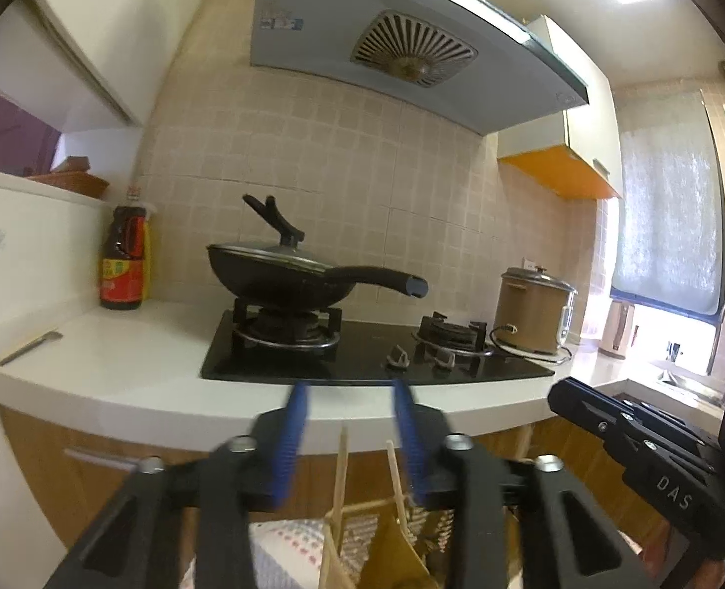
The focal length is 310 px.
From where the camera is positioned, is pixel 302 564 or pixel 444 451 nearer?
pixel 444 451

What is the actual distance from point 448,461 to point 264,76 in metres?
1.029

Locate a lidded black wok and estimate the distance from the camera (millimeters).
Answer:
(283,275), 469 millimeters

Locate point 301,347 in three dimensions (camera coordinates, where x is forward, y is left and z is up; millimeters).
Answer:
(525, 107, -92)

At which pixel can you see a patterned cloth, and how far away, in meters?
(293, 543), 0.225 meters

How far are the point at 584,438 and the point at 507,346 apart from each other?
1.262 feet

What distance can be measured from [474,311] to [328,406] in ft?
2.997

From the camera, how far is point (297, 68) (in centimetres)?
74.2

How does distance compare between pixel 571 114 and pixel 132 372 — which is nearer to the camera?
pixel 132 372

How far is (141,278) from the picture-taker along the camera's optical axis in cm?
59.2

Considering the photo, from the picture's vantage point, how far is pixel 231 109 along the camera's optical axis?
721mm

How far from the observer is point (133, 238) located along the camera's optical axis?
545 mm

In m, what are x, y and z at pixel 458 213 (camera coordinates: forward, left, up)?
(1.034, -0.344, 0.294)

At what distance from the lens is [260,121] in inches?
29.88

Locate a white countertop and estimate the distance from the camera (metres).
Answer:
(119, 374), 0.284 metres

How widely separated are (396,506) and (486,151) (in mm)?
1225

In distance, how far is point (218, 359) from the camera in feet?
1.328

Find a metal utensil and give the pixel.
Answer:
[30,347]

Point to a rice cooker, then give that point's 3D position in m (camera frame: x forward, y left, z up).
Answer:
[536, 310], at (0.818, -0.527, -0.042)

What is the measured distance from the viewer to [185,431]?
0.850ft

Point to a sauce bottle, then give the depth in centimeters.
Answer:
(124, 265), 53.2 centimeters

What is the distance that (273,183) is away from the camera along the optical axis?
31.72 inches

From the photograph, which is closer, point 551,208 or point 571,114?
point 571,114
